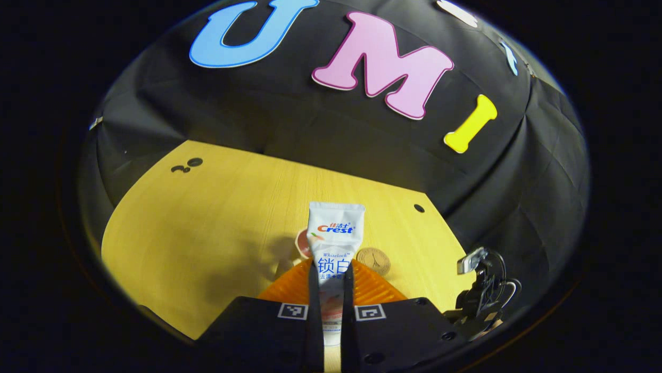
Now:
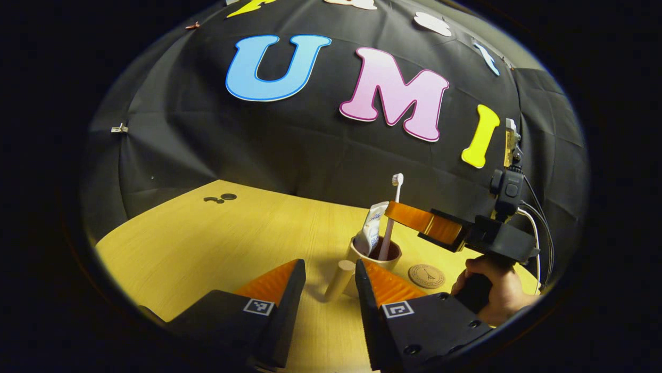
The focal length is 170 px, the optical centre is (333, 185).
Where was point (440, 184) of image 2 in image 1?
[413, 161]
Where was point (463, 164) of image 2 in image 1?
[444, 146]
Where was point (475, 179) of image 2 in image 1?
[453, 162]
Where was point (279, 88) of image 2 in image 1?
[245, 53]
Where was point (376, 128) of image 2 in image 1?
[352, 98]
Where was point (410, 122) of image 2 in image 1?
[393, 96]
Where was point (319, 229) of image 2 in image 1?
[278, 200]
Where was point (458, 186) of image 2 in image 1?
[432, 165]
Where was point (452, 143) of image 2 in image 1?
[436, 125]
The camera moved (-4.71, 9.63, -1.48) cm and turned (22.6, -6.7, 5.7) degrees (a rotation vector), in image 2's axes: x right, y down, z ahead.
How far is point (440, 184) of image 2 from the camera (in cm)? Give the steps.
Match in image 1: (413, 161)
Lens distortion: too large to triangulate
Depth by eye ≈ 57.2 cm
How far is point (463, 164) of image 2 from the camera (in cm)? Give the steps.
Match in image 1: (444, 146)
Lens distortion: too large to triangulate
Depth by eye ≈ 53.6 cm
